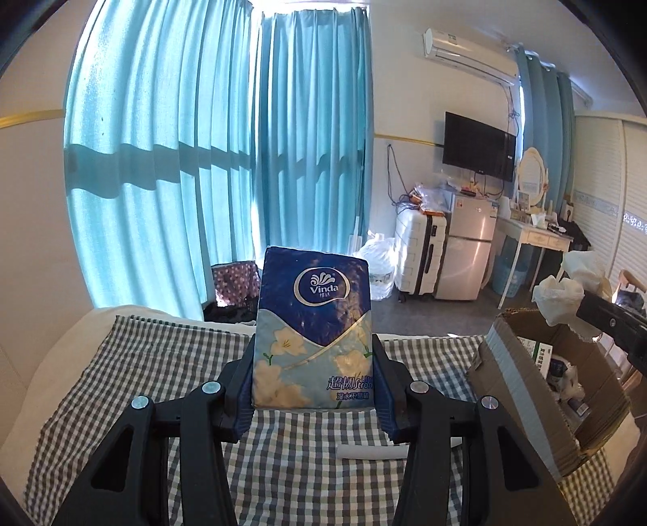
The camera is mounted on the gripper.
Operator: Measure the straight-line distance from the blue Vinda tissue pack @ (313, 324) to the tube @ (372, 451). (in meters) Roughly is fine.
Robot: I get 0.3 meters.
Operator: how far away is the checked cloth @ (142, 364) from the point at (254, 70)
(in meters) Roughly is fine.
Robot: It comes to 2.1 meters.
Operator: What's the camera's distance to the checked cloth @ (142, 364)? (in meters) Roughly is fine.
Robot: Roughly 0.4 meters from the viewpoint.
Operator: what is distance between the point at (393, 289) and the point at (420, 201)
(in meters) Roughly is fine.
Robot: Around 0.7 meters, point to point.
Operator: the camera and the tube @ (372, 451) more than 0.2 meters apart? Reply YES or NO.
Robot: YES
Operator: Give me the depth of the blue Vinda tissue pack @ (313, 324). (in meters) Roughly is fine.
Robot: 0.1 meters from the camera.
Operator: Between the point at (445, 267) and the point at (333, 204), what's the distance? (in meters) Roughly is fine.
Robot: My estimate is 1.0 meters.
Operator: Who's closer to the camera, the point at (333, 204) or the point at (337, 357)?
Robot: The point at (337, 357) is nearer the lens.
